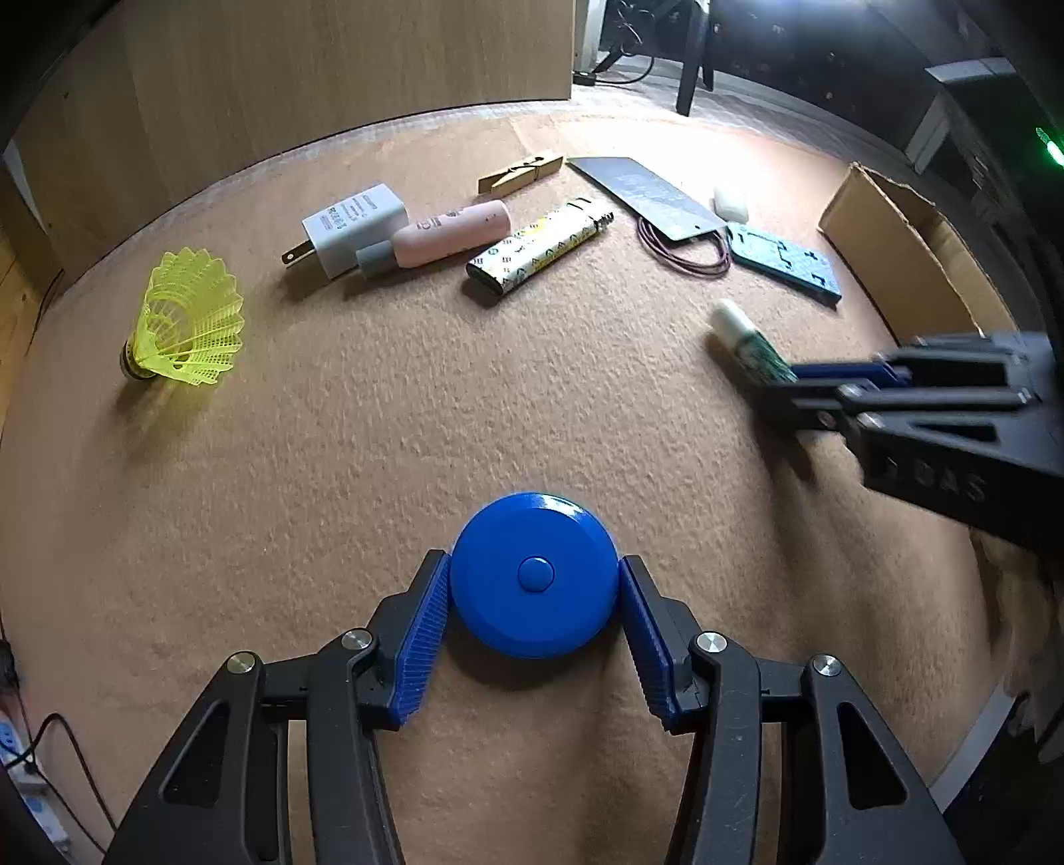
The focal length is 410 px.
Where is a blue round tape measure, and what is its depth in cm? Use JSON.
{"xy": [533, 565], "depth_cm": 11.1}
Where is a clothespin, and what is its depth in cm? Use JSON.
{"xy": [504, 181], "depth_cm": 18.4}
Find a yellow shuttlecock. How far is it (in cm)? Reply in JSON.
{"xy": [205, 346], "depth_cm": 14.8}
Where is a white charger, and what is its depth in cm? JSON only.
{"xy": [367, 217], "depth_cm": 15.3}
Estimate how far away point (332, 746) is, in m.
0.048
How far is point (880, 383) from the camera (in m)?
0.109
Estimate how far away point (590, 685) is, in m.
0.113
